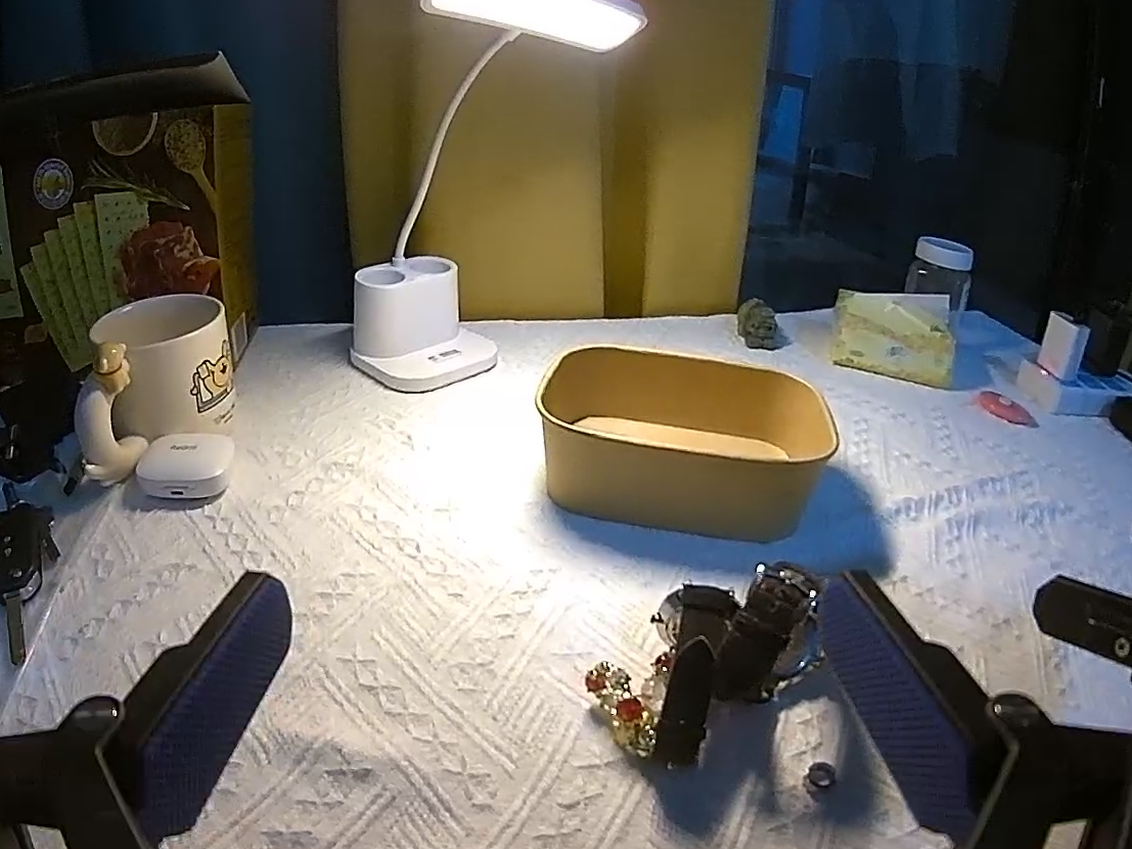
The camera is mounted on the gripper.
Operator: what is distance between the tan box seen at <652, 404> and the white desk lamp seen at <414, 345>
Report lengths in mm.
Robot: Just about 198 mm.
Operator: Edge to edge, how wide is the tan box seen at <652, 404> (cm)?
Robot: I'd estimate 14.5 cm.
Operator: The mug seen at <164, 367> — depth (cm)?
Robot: About 32.5 cm from the camera.
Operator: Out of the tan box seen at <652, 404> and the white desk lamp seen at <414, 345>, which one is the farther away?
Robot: Probably the white desk lamp.
